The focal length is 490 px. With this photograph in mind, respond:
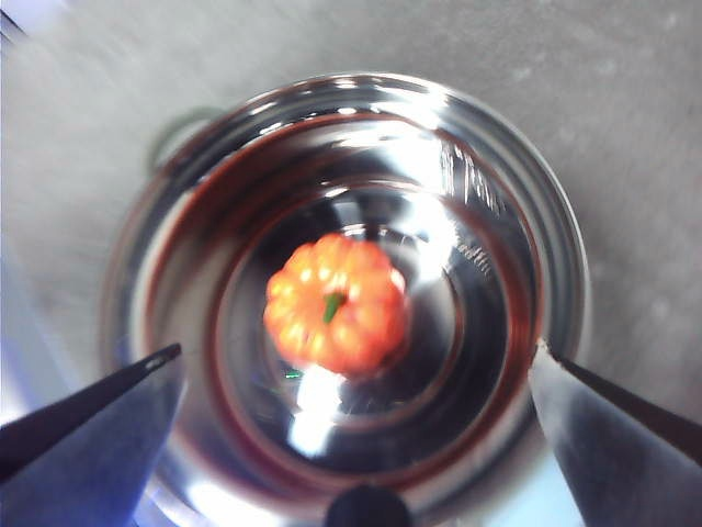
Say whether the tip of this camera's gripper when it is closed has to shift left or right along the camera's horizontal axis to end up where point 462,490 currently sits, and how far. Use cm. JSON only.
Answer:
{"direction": "right", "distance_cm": 4.1}

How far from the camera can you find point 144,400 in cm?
9.9

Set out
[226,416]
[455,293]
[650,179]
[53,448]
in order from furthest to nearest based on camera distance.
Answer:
[650,179] → [455,293] → [226,416] → [53,448]

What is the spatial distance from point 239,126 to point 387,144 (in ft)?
0.28

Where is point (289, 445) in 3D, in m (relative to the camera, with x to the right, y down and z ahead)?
(-0.043, 0.112, 0.302)

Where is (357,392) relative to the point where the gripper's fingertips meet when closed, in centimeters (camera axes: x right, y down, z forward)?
(-0.2, 5.7, 18.0)

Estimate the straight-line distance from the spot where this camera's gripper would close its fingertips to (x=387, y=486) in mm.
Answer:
117

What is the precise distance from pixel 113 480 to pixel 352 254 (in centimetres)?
19.3

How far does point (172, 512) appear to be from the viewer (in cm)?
22.4

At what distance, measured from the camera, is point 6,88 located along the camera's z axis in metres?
0.53

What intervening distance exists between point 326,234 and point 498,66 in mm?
219

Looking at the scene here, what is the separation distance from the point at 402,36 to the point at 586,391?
16.47 inches

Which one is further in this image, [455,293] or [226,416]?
[455,293]

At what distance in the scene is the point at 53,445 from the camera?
0.260 feet

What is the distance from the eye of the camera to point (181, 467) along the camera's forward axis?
241 millimetres

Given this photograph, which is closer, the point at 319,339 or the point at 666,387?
the point at 319,339

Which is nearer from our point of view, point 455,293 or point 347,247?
point 347,247

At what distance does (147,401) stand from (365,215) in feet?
0.81

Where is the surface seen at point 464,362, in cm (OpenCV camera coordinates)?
(6.4, 6.2, 30.3)

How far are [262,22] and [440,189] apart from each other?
0.31 metres

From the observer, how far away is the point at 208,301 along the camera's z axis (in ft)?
1.07

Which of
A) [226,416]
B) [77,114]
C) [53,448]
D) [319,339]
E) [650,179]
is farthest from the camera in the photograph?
[77,114]

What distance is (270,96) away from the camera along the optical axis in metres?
0.28

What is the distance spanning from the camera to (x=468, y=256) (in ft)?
1.03

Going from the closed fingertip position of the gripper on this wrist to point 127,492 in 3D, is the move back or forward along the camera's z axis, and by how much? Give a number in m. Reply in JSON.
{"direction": "back", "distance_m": 0.040}

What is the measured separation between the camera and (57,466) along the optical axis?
0.247 ft

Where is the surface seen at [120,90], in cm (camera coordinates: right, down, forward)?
(-23.9, -17.1, 49.5)
